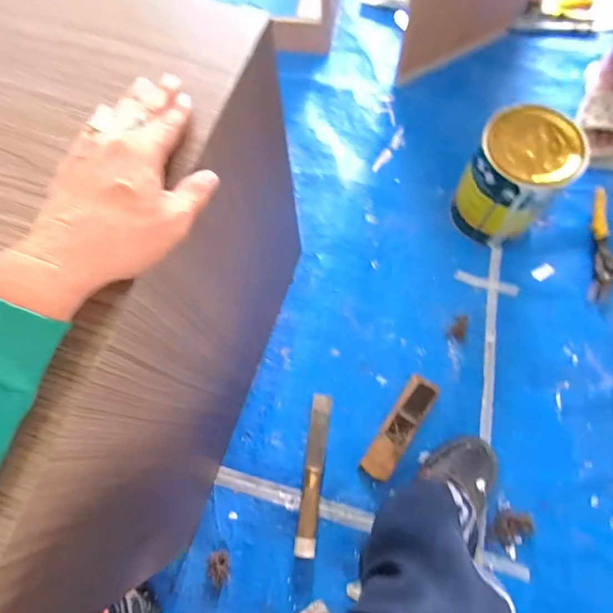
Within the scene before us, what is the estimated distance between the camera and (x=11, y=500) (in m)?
0.261

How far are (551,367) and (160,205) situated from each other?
2.431 ft

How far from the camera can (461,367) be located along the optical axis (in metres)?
0.771

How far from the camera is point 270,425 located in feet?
2.443

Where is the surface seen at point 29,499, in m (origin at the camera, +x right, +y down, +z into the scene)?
(-0.176, 0.123, 0.267)

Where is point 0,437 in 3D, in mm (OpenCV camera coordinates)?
(-181, 77, 247)

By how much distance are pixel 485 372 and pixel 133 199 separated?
2.274 feet

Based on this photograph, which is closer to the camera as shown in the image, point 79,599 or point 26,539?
point 26,539

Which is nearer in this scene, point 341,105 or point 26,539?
point 26,539

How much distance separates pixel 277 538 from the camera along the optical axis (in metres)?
0.690

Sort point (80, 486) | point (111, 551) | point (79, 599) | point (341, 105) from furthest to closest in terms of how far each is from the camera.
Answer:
point (341, 105)
point (111, 551)
point (79, 599)
point (80, 486)

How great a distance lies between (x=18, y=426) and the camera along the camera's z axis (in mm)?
267

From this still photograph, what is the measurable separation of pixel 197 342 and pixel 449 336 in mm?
500

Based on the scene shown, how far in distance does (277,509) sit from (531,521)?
1.339 ft

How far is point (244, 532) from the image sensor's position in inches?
27.07

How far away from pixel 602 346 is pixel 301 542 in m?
0.637

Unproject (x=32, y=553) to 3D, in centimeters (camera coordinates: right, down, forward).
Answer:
(-18.6, 16.8, 28.4)

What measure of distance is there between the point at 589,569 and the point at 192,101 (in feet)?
2.849

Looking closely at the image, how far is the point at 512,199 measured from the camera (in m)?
0.697

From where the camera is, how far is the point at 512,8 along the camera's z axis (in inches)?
37.32

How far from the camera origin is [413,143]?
0.926 meters

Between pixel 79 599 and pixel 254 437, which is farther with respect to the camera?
pixel 254 437

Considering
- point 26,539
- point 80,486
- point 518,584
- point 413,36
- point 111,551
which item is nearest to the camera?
point 26,539
